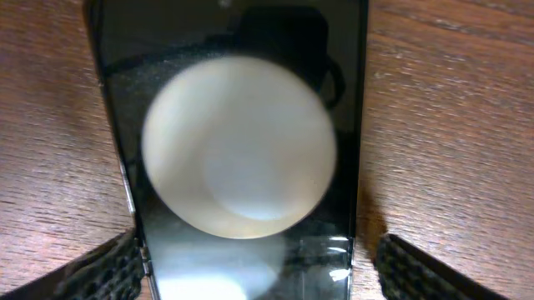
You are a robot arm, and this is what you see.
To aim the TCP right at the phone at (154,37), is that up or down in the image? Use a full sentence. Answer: To face the phone head-on, the arm should shift in its camera frame up.
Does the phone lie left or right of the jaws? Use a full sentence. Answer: Horizontally, the phone is offset from the gripper to the left.
